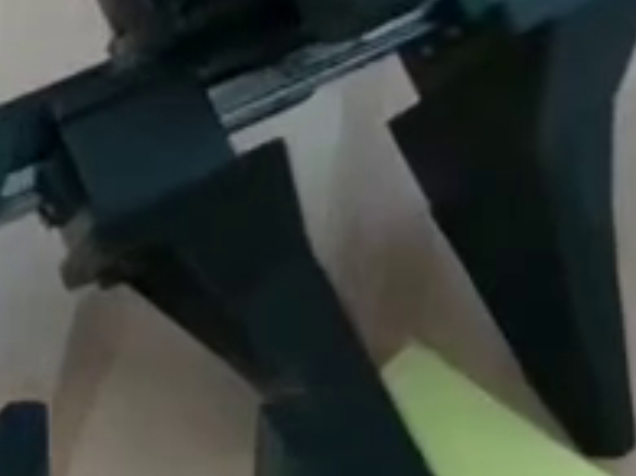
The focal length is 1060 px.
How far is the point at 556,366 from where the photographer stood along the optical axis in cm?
19.6

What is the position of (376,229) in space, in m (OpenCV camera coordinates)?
(0.011, -0.002, 0.230)

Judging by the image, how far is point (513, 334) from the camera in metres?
0.20

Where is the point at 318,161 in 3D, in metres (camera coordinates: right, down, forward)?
(-0.001, -0.017, 0.242)

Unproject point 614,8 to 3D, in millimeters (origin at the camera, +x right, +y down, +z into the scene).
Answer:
(45, -36, 183)

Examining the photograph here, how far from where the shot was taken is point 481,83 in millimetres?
191

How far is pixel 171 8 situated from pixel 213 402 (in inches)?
3.01

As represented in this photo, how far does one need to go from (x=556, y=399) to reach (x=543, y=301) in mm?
18

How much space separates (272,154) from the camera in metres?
0.16

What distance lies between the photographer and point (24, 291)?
21.4cm

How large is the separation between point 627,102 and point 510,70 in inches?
3.25

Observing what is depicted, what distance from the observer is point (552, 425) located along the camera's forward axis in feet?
0.66

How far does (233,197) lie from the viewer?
16.2cm

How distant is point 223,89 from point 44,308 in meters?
0.07

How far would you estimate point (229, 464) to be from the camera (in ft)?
0.63

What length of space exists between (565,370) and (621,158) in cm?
6.8

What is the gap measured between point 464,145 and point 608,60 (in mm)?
27

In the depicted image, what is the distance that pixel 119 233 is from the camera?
154 millimetres
